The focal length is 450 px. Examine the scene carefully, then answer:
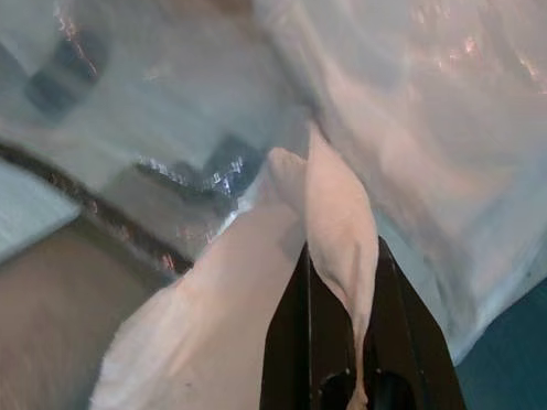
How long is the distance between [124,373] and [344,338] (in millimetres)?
83

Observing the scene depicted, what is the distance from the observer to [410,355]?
0.070 m

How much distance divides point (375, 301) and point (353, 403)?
0.017m

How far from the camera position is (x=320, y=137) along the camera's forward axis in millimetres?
85

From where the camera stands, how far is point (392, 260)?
74 millimetres

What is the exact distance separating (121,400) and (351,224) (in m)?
0.091

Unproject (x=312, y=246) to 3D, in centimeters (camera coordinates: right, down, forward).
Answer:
(0.7, 0.7, 7.9)

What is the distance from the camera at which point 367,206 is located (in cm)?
7.5

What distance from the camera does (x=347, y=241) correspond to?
0.251 feet

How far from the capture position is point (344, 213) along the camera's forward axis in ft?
0.244

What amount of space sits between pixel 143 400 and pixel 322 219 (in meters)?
0.081

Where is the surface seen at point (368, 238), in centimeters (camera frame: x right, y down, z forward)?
(1.6, 0.6, 7.5)

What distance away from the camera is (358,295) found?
0.248 feet

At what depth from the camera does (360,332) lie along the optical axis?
0.073 metres

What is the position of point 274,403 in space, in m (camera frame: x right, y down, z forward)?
(0.000, 0.027, 0.062)

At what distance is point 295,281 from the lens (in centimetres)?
8.0

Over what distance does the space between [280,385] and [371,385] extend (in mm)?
18
